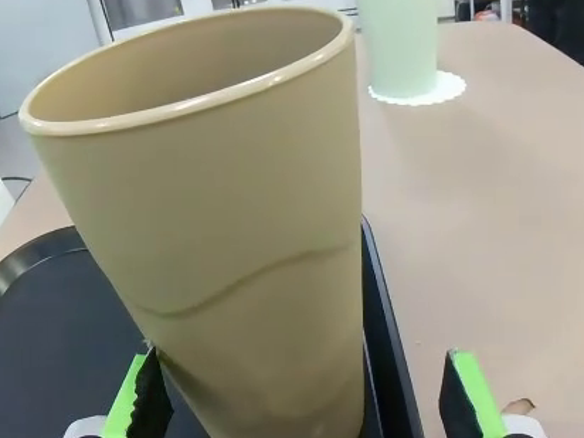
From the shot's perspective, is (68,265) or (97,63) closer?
(97,63)

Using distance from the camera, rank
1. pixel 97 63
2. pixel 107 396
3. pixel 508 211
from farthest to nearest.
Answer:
1. pixel 508 211
2. pixel 107 396
3. pixel 97 63

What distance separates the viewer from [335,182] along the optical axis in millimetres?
114

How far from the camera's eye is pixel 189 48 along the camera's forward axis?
15.5 centimetres

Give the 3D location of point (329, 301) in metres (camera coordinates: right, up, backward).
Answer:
(0.010, -0.021, -0.133)

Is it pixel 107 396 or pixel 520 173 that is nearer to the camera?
pixel 107 396

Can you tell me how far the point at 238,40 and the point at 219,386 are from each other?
10.5 cm

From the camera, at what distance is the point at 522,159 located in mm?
352

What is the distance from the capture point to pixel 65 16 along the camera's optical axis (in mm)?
3417

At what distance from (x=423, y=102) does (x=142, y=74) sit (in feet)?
1.15

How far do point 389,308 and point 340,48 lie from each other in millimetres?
158

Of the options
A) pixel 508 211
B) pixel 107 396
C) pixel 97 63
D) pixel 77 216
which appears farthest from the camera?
pixel 508 211

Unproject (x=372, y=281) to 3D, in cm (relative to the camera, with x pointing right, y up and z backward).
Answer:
(4.1, -3.2, -26.0)

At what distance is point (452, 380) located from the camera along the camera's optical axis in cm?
12.2

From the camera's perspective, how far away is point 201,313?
0.393 feet

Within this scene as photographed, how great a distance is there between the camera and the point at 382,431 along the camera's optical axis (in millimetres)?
196

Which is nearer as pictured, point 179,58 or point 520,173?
point 179,58

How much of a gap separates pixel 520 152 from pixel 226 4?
11.915 ft

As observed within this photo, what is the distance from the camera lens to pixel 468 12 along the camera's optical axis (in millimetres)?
2923

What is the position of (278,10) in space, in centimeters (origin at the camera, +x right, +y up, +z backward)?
(-0.4, 6.2, -14.5)

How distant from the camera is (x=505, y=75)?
490 mm

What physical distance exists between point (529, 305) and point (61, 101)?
8.95 inches

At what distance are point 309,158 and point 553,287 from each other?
201mm
